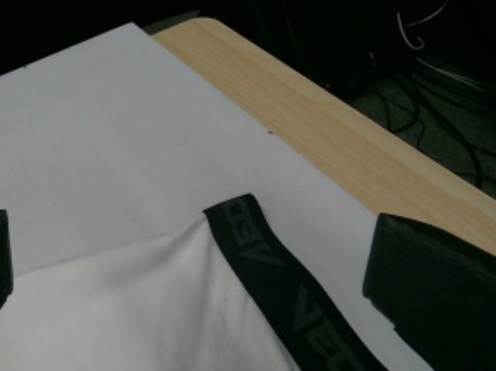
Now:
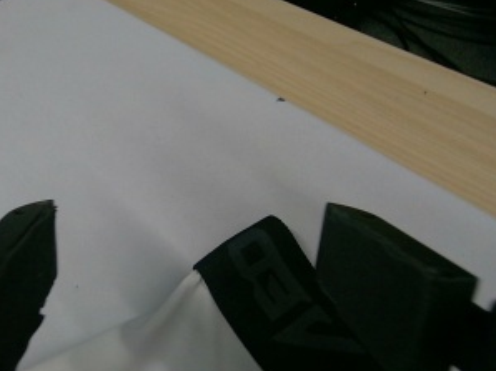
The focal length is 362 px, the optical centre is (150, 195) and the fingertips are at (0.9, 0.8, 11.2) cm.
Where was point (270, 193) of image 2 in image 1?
[252, 184]
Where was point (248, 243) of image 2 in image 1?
[234, 204]
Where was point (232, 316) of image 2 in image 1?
[219, 240]
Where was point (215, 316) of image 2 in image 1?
[210, 239]
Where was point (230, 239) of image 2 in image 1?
[226, 201]
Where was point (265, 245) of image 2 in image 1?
[243, 207]
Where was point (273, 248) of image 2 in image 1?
[247, 209]
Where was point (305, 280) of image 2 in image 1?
[262, 229]
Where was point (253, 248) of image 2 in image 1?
[236, 207]
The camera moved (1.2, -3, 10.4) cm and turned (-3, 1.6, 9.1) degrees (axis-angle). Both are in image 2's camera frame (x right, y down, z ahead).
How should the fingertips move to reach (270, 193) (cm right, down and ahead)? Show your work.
Same point in image 1: (252, 184)
Lens distortion: small
Without the rotation = (252, 184) rotated by (3, -1.6, -9.1) degrees = (237, 150)
Parallax in y = 150 − 193 = -43 px
Pixels from centre = 150 − 195 = -45 px
Depth = (focal length × move down − pixels from centre × move ahead) ÷ parallax = (362 × (-3) − (-45) × 10.4) ÷ (-43) = (-1086 − (-468)) ÷ (-43) = -618 ÷ (-43) = 14.4 cm
Right of the camera = (x − centre x) × depth ÷ focal length = (270 − 150) × 14.4 ÷ 362 = 4.8 cm
Down from the camera = (y − centre y) × depth ÷ focal length = (193 − 195) × 14.4 ÷ 362 = -0.1 cm
Offset = (right, down, depth) − fingertips = (4.8, -0.1, 14.4) − (0.9, 0.8, 11.2) = (3.9, -0.9, 3.2) cm
Between the fingers? no
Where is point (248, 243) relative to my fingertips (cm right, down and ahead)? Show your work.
Same point in image 1: (234, 204)
Lens distortion: small
Without the rotation = (234, 204) rotated by (3, -1.6, -9.1) degrees = (222, 173)
Parallax in y = 173 − 243 = -70 px
Pixels from centre = 173 − 195 = -22 px
Depth = (focal length × move down − pixels from centre × move ahead) ÷ parallax = (362 × (-3) − (-22) × 10.4) ÷ (-70) = (-1086 − (-228.8)) ÷ (-70) = -857.2 ÷ (-70) = 12.2 cm
Right of the camera = (x − centre x) × depth ÷ focal length = (248 − 150) × 12.2 ÷ 362 = 3.3 cm
Down from the camera = (y − centre y) × depth ÷ focal length = (243 − 195) × 12.2 ÷ 362 = 1.6 cm
Offset = (right, down, depth) − fingertips = (3.3, 1.6, 12.2) − (0.9, 0.8, 11.2) = (2.4, 0.8, 1.0) cm
Between the fingers? maybe
